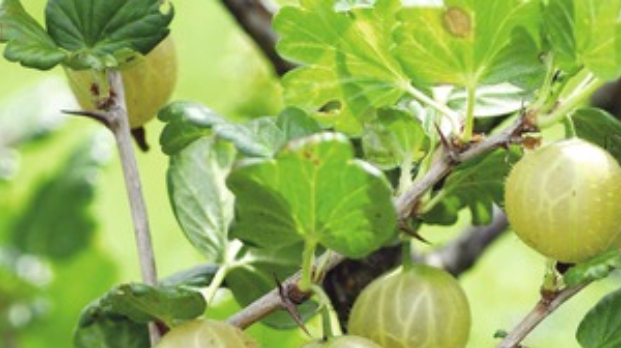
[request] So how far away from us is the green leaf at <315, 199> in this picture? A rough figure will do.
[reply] 11 inches
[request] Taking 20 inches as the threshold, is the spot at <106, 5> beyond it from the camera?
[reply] No
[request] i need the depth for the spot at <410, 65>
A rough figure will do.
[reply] 12 inches
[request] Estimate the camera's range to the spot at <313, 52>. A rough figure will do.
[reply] 13 inches
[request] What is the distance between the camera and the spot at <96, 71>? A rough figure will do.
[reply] 13 inches
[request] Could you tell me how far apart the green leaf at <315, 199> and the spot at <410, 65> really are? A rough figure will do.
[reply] 1 inch
